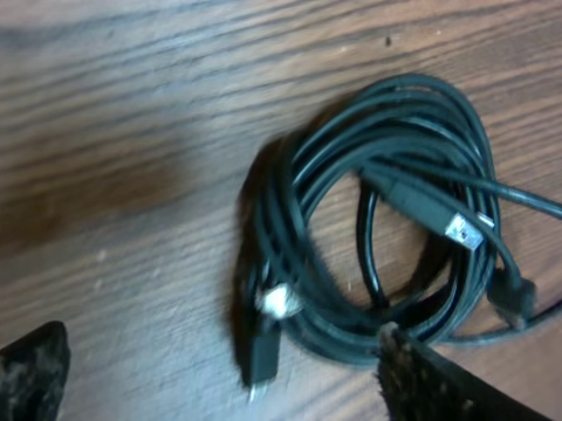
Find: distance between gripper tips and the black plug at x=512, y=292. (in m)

0.125 m

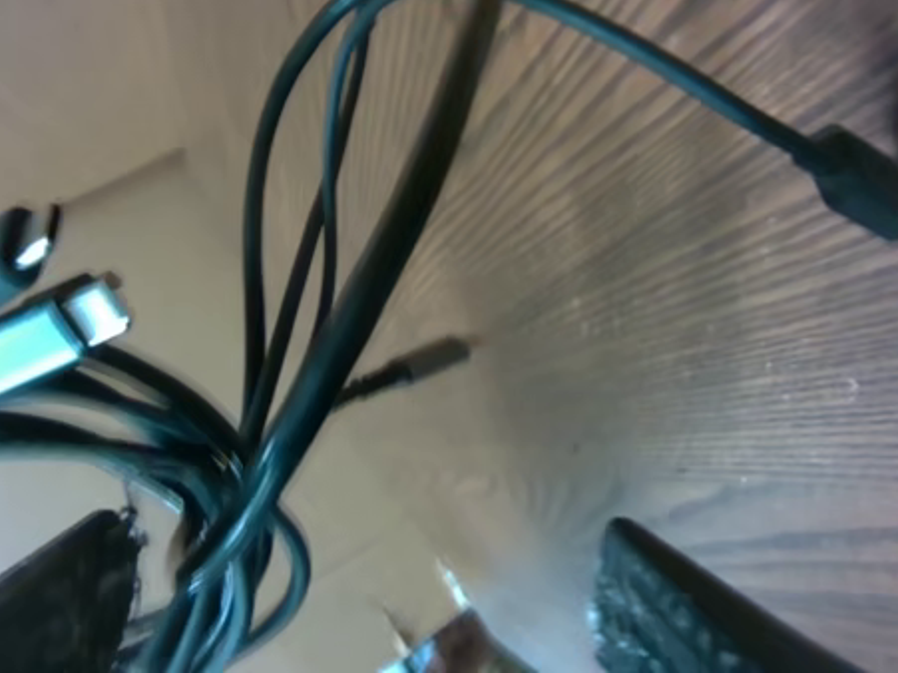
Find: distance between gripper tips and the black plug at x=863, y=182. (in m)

0.108 m

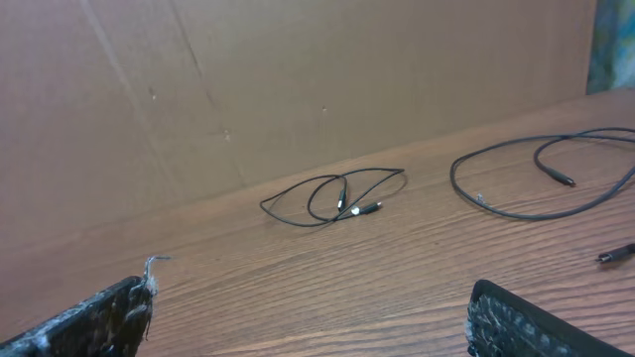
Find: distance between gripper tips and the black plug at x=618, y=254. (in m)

0.328 m

